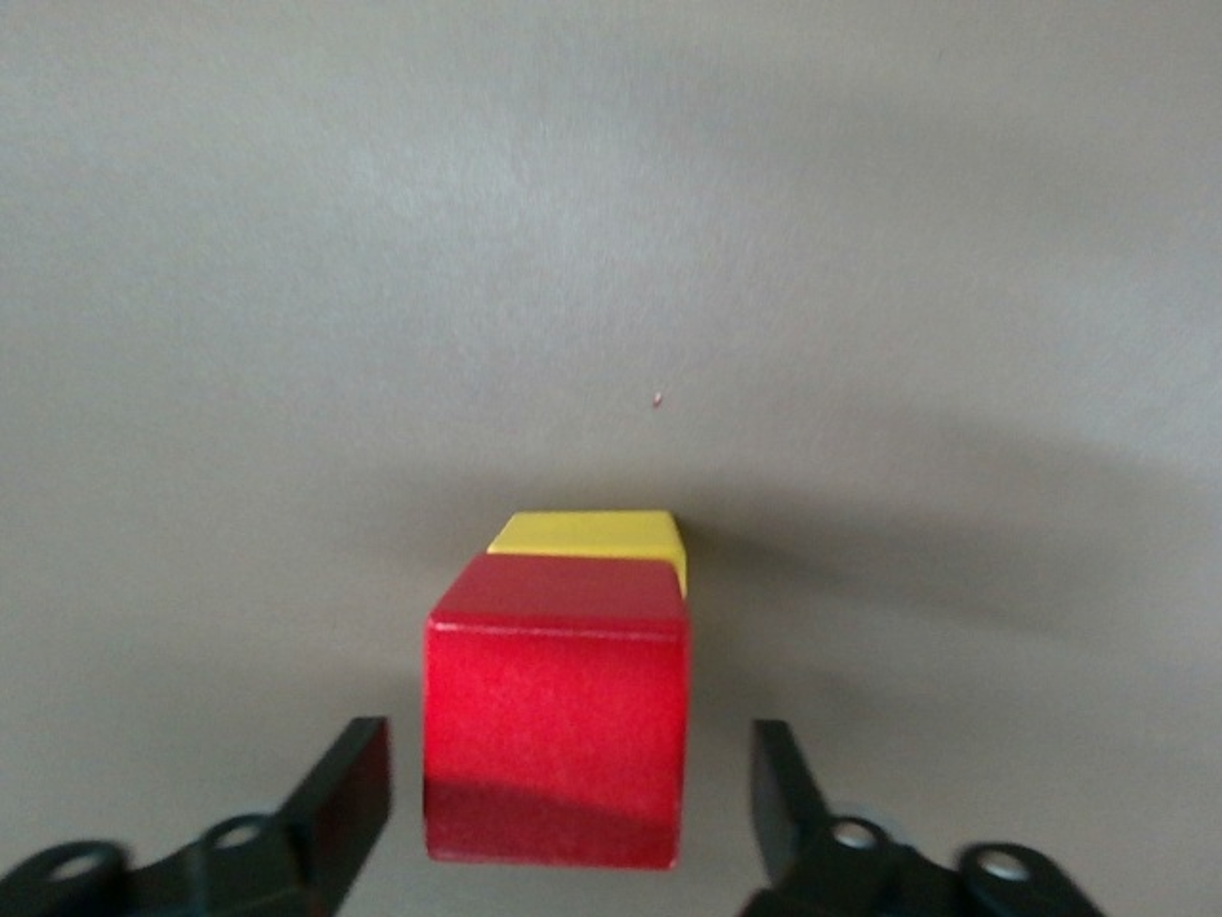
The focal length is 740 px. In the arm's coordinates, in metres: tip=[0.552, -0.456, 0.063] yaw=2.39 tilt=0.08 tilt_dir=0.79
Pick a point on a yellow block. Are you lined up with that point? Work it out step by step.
Yellow block: pixel (594, 537)
Going straight down, the gripper lands at: (570, 746)
Gap right in the image ≈ 0.006 m
Gap up in the image ≈ 0.038 m
Image right, in the arm's axes = (cos(yaw), sin(yaw)) = (cos(2.39), sin(2.39)) = (-0.731, 0.683)
Image up, in the arm's axes = (-sin(yaw), cos(yaw)) = (-0.683, -0.731)
Move = gap right · image right + gap up · image up = 0.006 · (-0.731, 0.683) + 0.038 · (-0.683, -0.731) = (-0.030, -0.024) m
New position = tip + move = (0.552, -0.456) + (-0.030, -0.024) = (0.522, -0.480) m
Length of the move = √((-0.030)² + (-0.024)²) = 0.038 m
Lined up (within 0.02 m)? 0.038 ≥ 0.02, so no
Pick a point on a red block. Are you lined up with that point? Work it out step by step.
Red block: pixel (554, 738)
Going straight down, the gripper lands at: (570, 746)
Gap right in the image ≈ 0.000 m
Gap up in the image ≈ 0.021 m
Image right, in the arm's axes = (cos(yaw), sin(yaw)) = (cos(2.39), sin(2.39)) = (-0.731, 0.683)
Image up, in the arm's axes = (-sin(yaw), cos(yaw)) = (-0.683, -0.731)
Move = gap right · image right + gap up · image up = 0.000 · (-0.731, 0.683) + 0.021 · (-0.683, -0.731) = (-0.014, -0.015) m
New position = tip + move = (0.552, -0.456) + (-0.014, -0.015) = (0.538, -0.471) m
Length of the move = √((-0.014)² + (-0.015)²) = 0.021 m
Lined up (within 0.02 m)? 0.021 ≥ 0.02, so no
